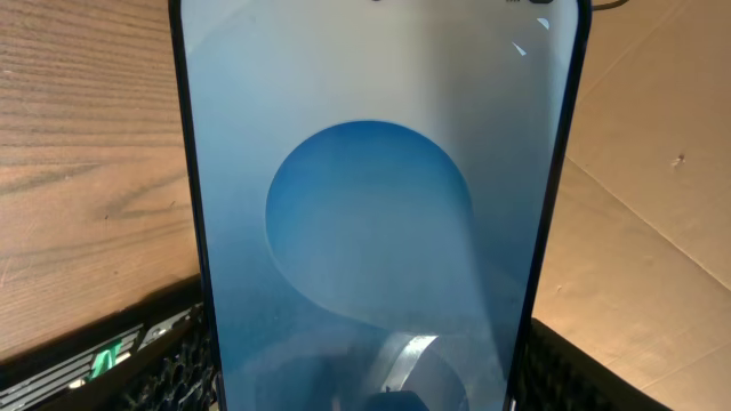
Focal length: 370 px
the spot at pixel <290, 375> vs the spot at pixel <152, 23> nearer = spot at pixel <290, 375>
the spot at pixel <351, 184> vs the spot at pixel <59, 352> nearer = spot at pixel <351, 184>
the spot at pixel <602, 51> vs the spot at pixel <206, 381> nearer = spot at pixel <206, 381>
distance the spot at pixel <290, 375> to the spot at pixel <152, 23> (inches) = 7
estimated depth of the spot at pixel <507, 112> (inches) = 3
the spot at pixel <206, 381> to the spot at pixel <351, 184> straight line (inches) = 2
